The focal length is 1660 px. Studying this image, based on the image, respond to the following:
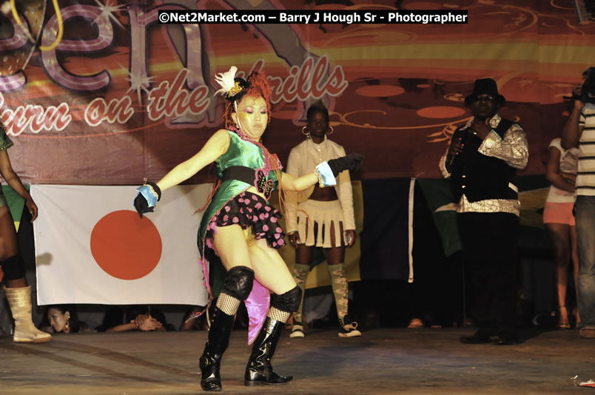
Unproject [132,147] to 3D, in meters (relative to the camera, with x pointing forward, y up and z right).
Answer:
(14.26, 0.43, -1.42)

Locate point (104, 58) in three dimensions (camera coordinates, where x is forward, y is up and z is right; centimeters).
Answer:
(1422, 120, -165)

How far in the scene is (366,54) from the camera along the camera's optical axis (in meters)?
14.4

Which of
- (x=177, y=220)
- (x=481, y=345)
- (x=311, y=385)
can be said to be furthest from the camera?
(x=177, y=220)

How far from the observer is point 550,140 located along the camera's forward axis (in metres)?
14.3

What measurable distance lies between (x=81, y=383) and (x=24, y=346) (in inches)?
144

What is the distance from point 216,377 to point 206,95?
6544 mm

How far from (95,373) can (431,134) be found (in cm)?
569

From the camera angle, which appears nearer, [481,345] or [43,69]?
[481,345]

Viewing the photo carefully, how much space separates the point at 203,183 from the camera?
14.0 meters

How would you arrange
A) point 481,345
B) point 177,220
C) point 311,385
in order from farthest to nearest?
point 177,220
point 481,345
point 311,385

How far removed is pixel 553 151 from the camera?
13602mm

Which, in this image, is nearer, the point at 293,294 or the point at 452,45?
the point at 293,294

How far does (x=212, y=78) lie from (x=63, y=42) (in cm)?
132

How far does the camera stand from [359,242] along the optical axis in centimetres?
1419

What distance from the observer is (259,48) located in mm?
14422

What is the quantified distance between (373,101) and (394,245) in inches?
51.0

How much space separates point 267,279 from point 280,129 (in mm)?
5734

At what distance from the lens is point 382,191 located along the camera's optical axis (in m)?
14.2

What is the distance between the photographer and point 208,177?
47.4 feet

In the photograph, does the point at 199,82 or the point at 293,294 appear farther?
the point at 199,82

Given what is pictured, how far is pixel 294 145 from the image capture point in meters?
14.4

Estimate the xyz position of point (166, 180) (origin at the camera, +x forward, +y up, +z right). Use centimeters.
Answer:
(828, 8, -65)
